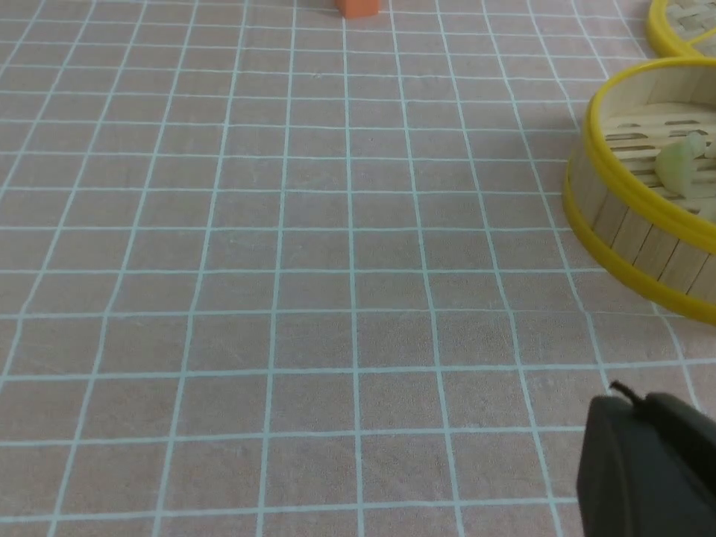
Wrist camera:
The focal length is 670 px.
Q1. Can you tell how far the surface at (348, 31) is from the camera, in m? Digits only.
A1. 0.655

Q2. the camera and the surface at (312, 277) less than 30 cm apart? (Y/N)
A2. N

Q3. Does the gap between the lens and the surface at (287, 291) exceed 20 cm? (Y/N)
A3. Y

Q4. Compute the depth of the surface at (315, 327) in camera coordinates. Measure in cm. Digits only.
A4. 40.3

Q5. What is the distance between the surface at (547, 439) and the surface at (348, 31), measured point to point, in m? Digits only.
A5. 0.452

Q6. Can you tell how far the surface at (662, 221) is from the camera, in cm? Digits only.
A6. 39.2

